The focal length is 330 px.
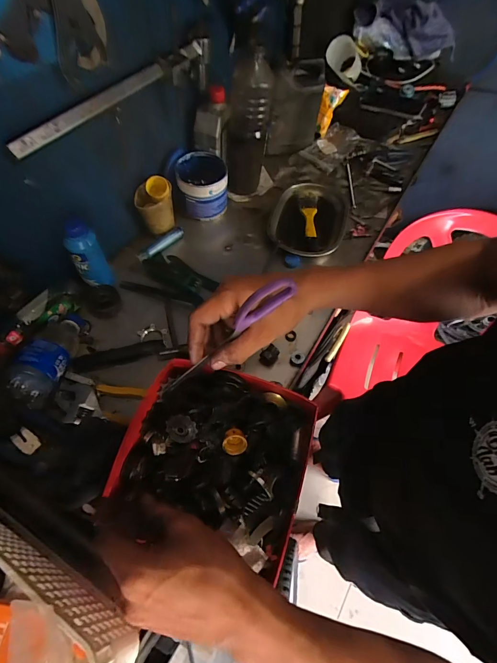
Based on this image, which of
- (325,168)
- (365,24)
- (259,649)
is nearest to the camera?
(259,649)

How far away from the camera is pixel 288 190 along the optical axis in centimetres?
75.7

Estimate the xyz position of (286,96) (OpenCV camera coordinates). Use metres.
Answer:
(0.082, -0.508, 0.716)

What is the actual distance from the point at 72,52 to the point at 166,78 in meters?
0.157

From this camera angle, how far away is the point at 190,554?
0.250m

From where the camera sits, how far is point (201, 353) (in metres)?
0.342

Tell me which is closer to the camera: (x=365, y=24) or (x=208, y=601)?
(x=208, y=601)

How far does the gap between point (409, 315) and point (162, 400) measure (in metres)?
0.322

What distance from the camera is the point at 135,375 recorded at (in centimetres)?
55.6

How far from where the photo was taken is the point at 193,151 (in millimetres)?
663

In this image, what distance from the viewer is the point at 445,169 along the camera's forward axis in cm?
105.7

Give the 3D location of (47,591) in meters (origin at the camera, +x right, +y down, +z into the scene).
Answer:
(-0.148, 0.191, 0.244)

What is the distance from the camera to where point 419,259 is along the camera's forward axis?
36.8 cm

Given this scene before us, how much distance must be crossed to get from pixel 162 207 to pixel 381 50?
82.4 cm

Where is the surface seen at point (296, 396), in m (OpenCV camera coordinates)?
(0.061, 0.082, 0.418)

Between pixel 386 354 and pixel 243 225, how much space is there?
0.684m

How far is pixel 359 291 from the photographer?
36.3 cm

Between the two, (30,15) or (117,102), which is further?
(117,102)

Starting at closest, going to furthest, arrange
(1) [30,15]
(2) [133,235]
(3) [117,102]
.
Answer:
1. (1) [30,15]
2. (3) [117,102]
3. (2) [133,235]

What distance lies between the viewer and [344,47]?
86.9 cm

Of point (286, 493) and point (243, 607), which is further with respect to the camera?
point (286, 493)

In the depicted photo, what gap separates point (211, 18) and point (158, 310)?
0.512 m

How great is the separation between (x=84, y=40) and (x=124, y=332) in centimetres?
40.6
